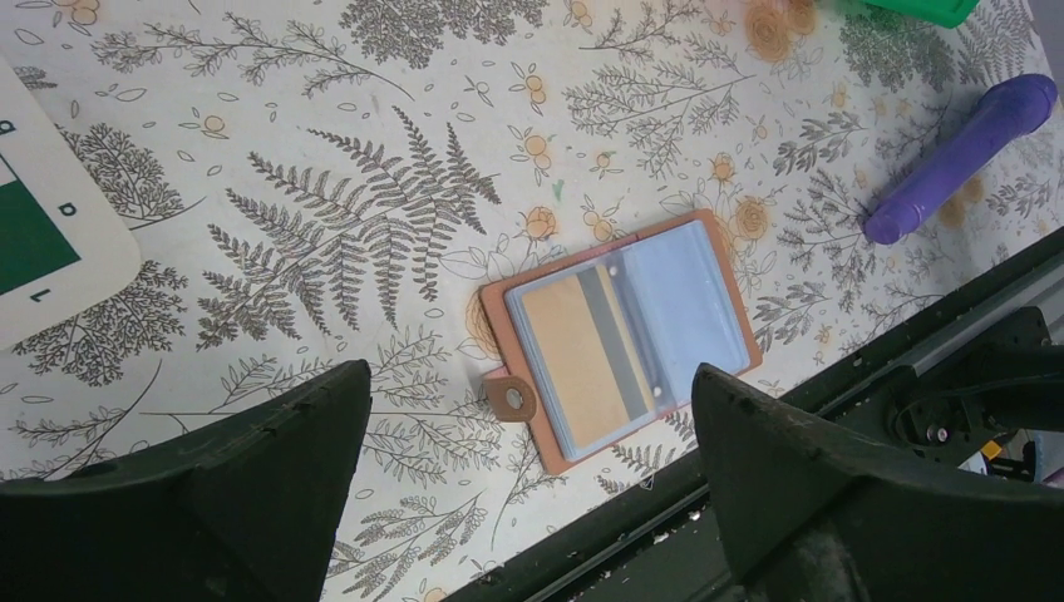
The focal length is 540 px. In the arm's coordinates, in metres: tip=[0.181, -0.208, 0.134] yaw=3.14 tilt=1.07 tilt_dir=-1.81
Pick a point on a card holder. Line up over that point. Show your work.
Card holder: pixel (611, 320)
Spot straight below the gripper: (428, 380)
Error right in the picture ≈ 0.096 m
Error up in the picture ≈ 0.032 m
Picture right, in the arm's axes = (cos(yaw), sin(yaw)) = (cos(3.14), sin(3.14)) = (-1.000, 0.002)
Picture up, in the arm's axes = (-sin(yaw), cos(yaw)) = (-0.002, -1.000)
Move = error right × picture right + error up × picture up = 0.096 × (-1.000, 0.002) + 0.032 × (-0.002, -1.000) = (-0.096, -0.032) m
Target = tip + move = (0.181, -0.208) + (-0.096, -0.032) = (0.085, -0.240) m
Distance to move = √((-0.096)² + (-0.032)²) = 0.101 m
Already lined up (within 0.02 m)? 0.101 ≥ 0.02, so no
